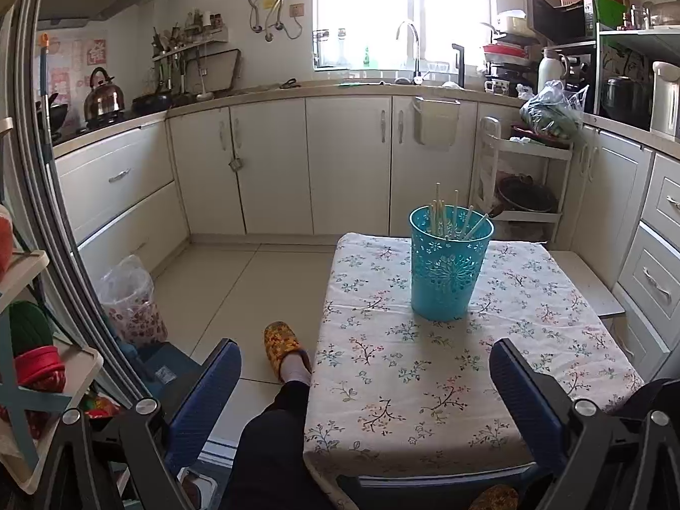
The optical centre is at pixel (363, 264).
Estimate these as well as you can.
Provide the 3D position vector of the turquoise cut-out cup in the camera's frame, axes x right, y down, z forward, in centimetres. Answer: (11.7, 2.1, 43.4)
